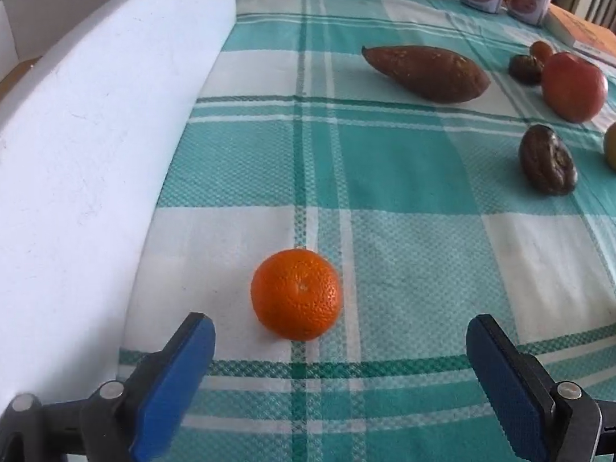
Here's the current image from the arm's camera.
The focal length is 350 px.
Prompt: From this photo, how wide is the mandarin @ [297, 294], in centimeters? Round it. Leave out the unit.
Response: 3

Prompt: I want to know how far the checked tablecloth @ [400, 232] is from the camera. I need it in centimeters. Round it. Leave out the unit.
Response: 17

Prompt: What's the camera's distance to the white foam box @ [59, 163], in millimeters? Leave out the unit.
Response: 82

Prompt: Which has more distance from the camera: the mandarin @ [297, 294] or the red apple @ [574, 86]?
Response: red apple

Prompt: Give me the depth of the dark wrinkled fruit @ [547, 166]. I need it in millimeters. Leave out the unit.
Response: 183

